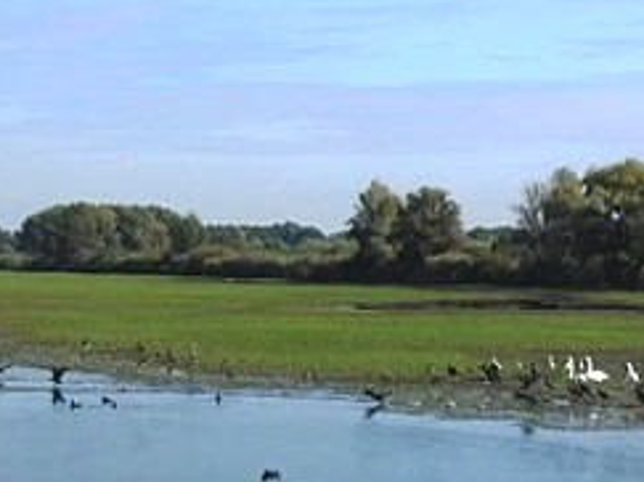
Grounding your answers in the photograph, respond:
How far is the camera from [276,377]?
34.8 metres

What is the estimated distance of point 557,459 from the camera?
22.2m

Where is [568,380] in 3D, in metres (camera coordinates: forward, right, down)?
(30.38, 4.28, 2.42)

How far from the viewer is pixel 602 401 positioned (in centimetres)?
2859

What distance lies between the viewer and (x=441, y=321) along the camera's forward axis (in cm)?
5364

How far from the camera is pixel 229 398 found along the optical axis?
102ft

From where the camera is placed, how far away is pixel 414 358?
3748 centimetres

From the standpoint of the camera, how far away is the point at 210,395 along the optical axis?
31.8 meters

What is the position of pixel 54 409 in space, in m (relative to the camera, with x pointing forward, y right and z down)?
(29.76, -4.42, 2.81)

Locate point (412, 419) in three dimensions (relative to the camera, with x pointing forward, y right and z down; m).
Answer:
(26.97, 1.38, 2.75)

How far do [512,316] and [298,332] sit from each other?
11.6m

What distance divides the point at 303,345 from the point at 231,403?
11.9 metres

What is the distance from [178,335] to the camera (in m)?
47.6

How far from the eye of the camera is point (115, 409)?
2962 cm
